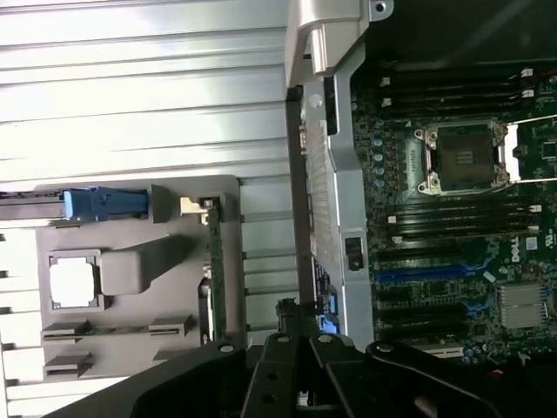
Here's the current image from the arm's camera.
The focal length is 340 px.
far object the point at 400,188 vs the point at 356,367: The point at 400,188.
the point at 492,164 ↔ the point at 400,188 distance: 4 inches.
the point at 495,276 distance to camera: 14 inches.
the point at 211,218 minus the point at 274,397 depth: 8 inches.
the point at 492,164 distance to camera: 14 inches.
